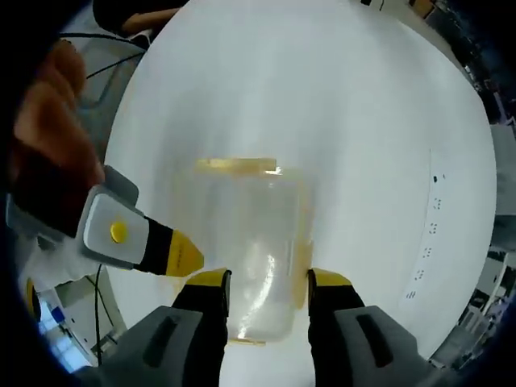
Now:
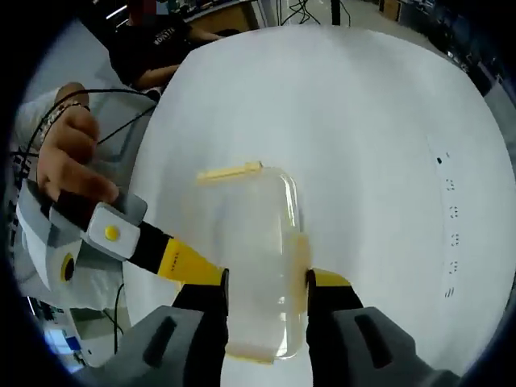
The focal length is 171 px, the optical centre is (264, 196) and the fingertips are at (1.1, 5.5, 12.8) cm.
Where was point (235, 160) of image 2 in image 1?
[233, 145]
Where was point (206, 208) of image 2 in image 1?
[203, 197]
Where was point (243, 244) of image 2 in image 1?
[245, 242]
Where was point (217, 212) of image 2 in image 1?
[215, 203]
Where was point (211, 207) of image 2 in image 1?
[209, 197]
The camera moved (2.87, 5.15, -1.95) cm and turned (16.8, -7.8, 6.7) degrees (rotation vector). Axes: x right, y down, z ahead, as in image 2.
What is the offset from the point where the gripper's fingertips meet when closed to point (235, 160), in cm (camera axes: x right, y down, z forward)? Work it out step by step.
In image 1: (233, 145)
Lens distortion: small
Without the rotation = (233, 145) rotated by (-16.8, 7.8, -6.7) degrees = (255, 199)
Shift in y = 199 − 160 = 39 px
Pixels from centre = 199 − 196 = 3 px
Depth = (focal length × move down − pixels from centre × move ahead) ÷ shift = (171 × 5.15 − 3 × (-1.95)) ÷ 39 = (880.65 − (-5.85)) ÷ 39 = 886.5 ÷ 39 = 22.7 cm
Right of the camera ≈ -4.0 cm
Down from the camera ≈ -4.8 cm
Offset = (right, down, depth) − fingertips = (-4.0, -4.8, 22.7) − (1.1, 5.5, 12.8) = (-5.1, -10.3, 9.9) cm
Would the fingertips close on that exact spot? no
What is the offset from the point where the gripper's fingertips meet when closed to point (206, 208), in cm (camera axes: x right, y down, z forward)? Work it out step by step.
In image 1: (203, 197)
Lens distortion: small
Without the rotation = (203, 197) rotated by (-16.8, 7.8, -6.7) degrees = (229, 254)
Shift in y = 254 − 208 = 46 px
Pixels from centre = 254 − 196 = 58 px
Depth = (focal length × move down − pixels from centre × move ahead) ÷ shift = (171 × 5.15 − 58 × (-1.95)) ÷ 46 = (880.65 − (-113.1)) ÷ 46 = 993.75 ÷ 46 = 21.6 cm
Right of the camera ≈ -7.6 cm
Down from the camera ≈ 1.6 cm
Offset = (right, down, depth) − fingertips = (-7.6, 1.6, 21.6) − (1.1, 5.5, 12.8) = (-8.7, -3.9, 8.8) cm
Would the fingertips close on that exact spot? no
